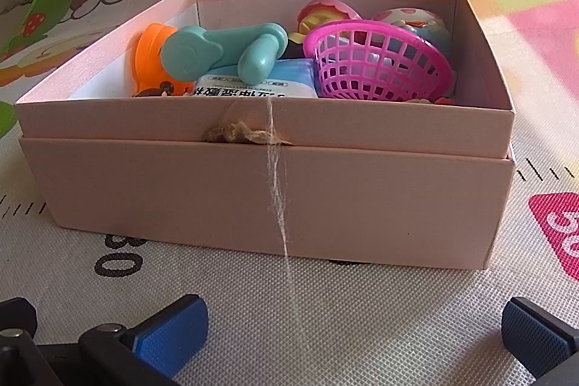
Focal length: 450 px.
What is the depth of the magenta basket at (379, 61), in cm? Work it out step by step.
Physical span ≈ 7.2 cm
Edges: (306, 57), (449, 62)
Span in the image = √((449 - 306)² + (62 - 57)²) = 143 px
Distance = focal length · physical span / span in the image = 450 · 7.2 / 143 = 22.7 cm
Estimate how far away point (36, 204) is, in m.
0.201
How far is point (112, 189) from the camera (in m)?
0.166
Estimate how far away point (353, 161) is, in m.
0.145
